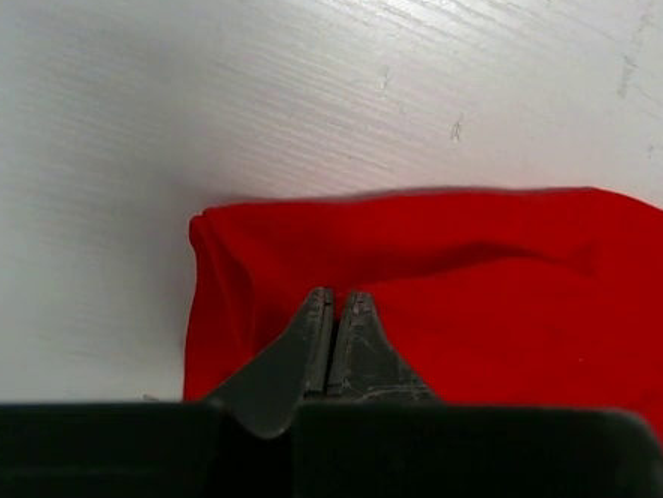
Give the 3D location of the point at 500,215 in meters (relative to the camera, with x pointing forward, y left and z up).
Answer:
(0.213, -0.062, 0.012)

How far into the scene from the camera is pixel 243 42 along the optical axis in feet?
0.588

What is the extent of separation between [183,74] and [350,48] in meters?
0.052

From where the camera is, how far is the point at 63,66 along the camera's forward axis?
175 millimetres

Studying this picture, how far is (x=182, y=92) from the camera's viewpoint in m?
0.183

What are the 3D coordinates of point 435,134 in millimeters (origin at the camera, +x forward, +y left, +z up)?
(202, -36, 40)

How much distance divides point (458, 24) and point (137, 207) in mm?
121

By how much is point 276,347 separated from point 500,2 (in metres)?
0.140

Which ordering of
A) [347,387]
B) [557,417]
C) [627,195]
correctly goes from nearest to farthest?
1. [557,417]
2. [347,387]
3. [627,195]

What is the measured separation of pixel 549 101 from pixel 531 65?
15mm

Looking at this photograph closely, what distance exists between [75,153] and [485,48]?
13.6cm

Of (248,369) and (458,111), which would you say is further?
(458,111)

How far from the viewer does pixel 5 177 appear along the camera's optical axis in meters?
0.187

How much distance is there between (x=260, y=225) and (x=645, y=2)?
0.497ft

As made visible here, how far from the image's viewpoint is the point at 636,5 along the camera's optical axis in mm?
191

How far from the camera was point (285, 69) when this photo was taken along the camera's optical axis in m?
0.185

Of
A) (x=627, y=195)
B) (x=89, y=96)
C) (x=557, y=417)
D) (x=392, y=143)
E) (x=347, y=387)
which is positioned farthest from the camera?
(x=627, y=195)

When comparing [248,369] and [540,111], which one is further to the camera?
[540,111]

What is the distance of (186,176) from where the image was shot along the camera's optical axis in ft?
0.642

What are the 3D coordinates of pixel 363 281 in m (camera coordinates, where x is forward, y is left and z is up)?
(0.218, -0.012, -0.012)

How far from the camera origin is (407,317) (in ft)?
0.734

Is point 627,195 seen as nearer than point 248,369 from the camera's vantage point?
No

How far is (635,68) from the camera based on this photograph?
0.660 ft
